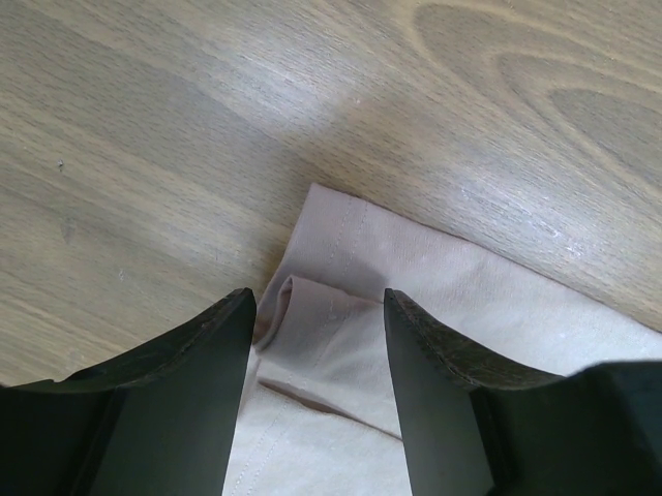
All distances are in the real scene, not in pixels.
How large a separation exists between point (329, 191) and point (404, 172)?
3.0cm

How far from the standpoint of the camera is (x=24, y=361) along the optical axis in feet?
0.578

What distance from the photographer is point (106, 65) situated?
14.5 cm

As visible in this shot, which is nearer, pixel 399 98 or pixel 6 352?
pixel 399 98

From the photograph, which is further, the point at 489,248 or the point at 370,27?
the point at 489,248

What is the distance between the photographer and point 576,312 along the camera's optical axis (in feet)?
0.544

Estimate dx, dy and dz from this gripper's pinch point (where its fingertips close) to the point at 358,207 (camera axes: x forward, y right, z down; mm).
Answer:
(6, 15, -34)

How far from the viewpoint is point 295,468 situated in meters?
0.186

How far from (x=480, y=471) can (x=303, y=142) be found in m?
0.122

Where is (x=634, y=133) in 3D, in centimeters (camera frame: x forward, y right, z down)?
(14.9, 11.2, -4.5)

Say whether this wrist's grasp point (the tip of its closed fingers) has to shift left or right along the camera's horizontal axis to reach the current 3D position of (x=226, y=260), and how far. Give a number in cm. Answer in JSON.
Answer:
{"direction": "left", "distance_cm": 3.8}

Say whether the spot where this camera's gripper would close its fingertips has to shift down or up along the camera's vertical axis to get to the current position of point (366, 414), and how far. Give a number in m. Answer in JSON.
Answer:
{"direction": "down", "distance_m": 0.055}

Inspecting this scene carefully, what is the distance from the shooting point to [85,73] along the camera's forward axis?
0.145 metres

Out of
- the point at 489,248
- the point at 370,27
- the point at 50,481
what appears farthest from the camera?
the point at 489,248

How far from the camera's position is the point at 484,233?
0.522 ft

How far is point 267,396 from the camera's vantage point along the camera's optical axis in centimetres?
17.3

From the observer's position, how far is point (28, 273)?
0.166 metres

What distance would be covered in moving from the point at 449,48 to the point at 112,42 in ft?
0.394

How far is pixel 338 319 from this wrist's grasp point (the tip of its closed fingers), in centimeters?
1.7

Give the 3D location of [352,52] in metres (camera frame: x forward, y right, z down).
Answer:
(0.143, 0.006, -0.072)

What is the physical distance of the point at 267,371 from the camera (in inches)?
6.68

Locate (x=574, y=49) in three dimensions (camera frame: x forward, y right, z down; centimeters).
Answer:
(14.2, 8.5, -7.3)

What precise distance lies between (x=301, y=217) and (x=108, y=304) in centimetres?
9.1

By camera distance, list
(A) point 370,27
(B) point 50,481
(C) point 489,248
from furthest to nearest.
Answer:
(C) point 489,248, (A) point 370,27, (B) point 50,481

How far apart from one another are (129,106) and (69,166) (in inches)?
1.34

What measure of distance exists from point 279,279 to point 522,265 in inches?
3.85
